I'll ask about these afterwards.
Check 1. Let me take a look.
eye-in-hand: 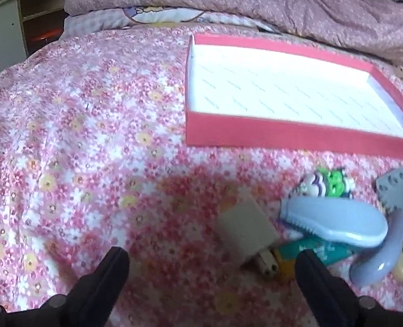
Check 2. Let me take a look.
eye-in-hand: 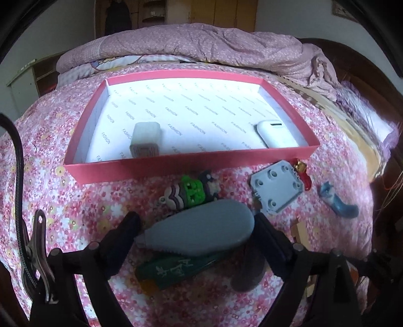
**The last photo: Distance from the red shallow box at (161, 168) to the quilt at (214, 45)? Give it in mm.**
721

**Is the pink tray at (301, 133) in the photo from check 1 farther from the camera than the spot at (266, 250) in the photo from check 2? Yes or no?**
Yes

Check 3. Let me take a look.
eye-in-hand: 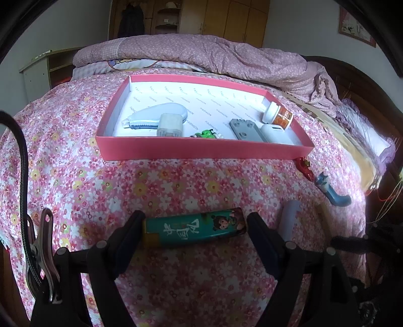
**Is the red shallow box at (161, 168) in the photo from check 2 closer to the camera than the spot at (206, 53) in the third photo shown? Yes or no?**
Yes

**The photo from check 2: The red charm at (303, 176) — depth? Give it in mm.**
147

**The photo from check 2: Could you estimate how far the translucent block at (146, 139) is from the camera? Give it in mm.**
125

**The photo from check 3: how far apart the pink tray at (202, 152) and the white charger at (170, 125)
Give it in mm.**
43

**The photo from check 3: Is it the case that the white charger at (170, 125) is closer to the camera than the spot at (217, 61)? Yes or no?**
Yes

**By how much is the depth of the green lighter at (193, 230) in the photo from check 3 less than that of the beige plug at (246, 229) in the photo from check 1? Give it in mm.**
24

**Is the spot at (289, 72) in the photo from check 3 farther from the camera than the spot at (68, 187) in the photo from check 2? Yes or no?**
Yes

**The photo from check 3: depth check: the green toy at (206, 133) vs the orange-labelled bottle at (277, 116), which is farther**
orange-labelled bottle

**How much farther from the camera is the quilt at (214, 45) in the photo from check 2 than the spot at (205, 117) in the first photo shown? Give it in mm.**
360

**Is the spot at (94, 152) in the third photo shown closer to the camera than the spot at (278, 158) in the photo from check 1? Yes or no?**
Yes

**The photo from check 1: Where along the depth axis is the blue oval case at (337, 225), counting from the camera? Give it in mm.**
129

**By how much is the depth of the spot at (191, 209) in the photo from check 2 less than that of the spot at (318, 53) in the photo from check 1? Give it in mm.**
175

